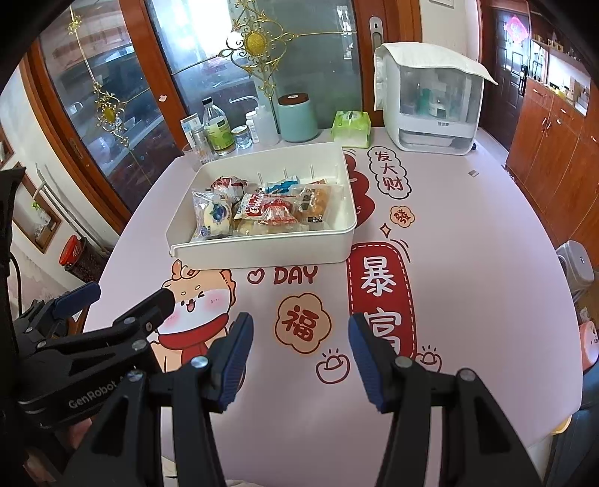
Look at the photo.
Relative to the white rectangular bin at (262, 254), how far back does point (223, 80) sit?
=> 0.19 meters
Relative to point (362, 403), how far back does point (423, 215) sit?
=> 0.15 meters
Relative to point (297, 432), how far back does point (286, 360) sit?
=> 0.06 meters
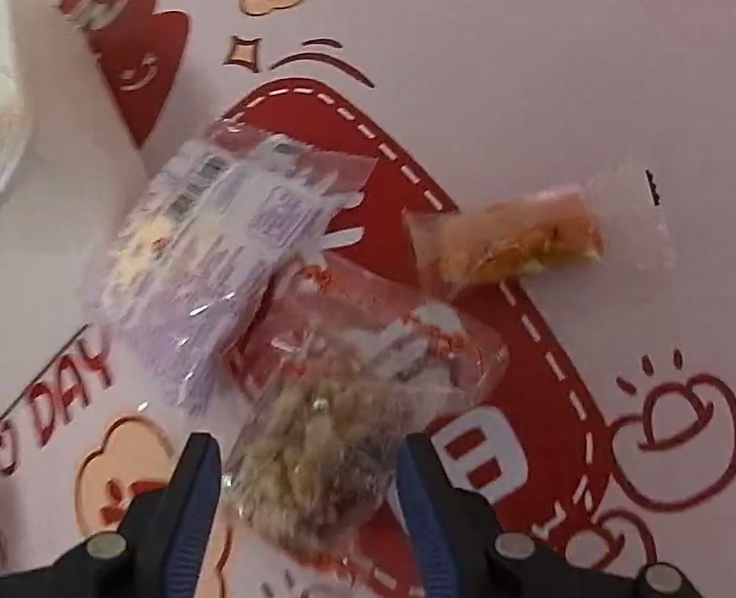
Relative to the purple-printed bag at (203, 254), how far back does point (494, 20) sit?
=> 0.03 meters
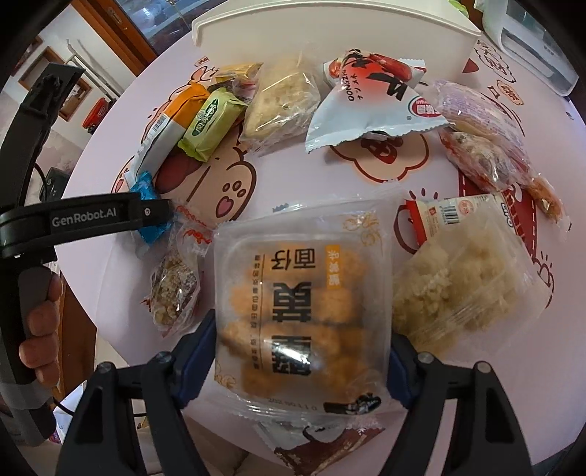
Relative to the white-and-red sausage pouch at (373, 106), how far back does point (142, 116) sit?
=> 0.13 meters
